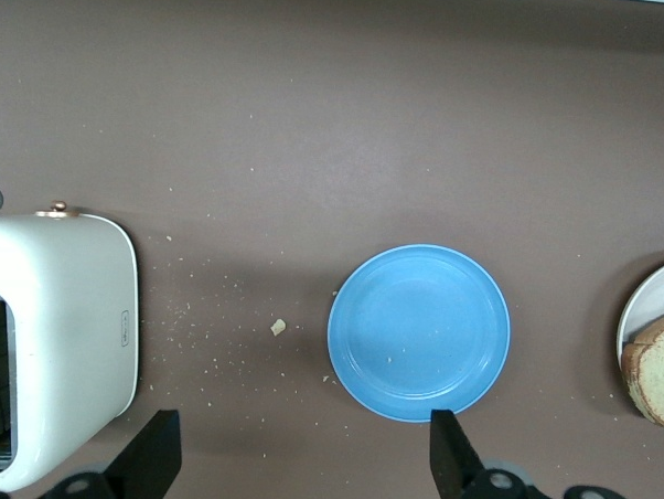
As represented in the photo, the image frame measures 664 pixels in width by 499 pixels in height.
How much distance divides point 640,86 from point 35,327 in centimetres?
62.4

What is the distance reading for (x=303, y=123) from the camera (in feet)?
1.53

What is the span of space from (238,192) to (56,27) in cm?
26.1

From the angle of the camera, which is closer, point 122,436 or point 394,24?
point 394,24

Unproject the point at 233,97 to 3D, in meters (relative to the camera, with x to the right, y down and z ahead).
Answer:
(-0.107, -0.164, 0.466)

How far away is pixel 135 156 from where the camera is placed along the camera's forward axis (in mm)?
471

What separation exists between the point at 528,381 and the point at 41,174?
1.969 feet

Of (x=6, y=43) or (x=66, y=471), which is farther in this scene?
(x=66, y=471)

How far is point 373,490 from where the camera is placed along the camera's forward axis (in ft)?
1.65

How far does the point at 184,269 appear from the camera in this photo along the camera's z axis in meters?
0.48

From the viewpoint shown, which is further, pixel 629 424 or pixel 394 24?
pixel 629 424

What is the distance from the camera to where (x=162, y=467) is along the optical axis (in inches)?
5.26

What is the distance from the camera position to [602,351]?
0.49m

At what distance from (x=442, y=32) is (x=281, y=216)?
0.26m

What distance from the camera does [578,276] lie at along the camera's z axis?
479mm

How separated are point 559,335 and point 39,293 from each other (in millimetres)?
516

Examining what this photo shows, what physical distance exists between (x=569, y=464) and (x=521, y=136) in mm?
387

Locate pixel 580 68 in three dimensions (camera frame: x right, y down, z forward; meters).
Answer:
(0.269, -0.195, 0.461)

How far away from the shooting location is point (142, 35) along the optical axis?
461mm

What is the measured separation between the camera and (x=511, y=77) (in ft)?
1.51

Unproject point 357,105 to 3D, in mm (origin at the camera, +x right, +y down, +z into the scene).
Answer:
(28, -156, 465)
